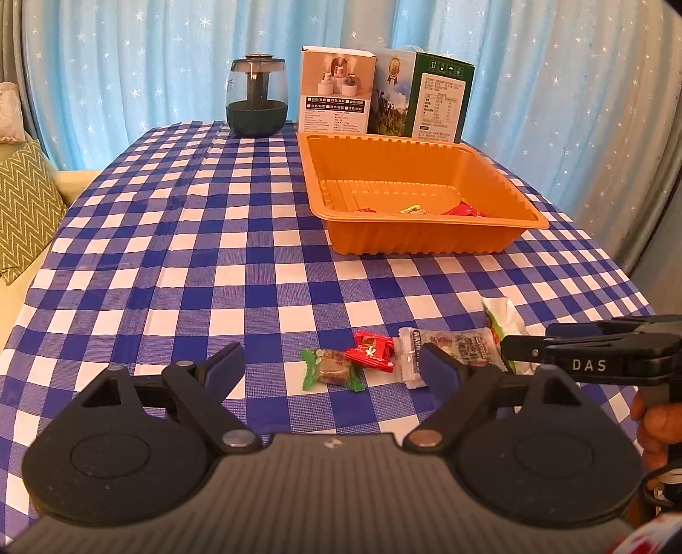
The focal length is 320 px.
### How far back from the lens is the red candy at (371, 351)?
around 21.1 centimetres

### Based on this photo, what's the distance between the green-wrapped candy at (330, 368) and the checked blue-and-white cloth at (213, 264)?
around 15.9 centimetres

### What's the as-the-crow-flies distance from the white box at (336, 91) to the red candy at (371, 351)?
around 49.5 centimetres

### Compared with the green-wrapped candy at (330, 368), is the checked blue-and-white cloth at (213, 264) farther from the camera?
yes

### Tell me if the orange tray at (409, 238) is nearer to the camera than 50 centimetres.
yes

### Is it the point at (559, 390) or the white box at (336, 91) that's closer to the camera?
the point at (559, 390)

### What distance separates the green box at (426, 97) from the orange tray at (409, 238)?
around 32.6 centimetres

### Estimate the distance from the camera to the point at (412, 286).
around 29.7 centimetres

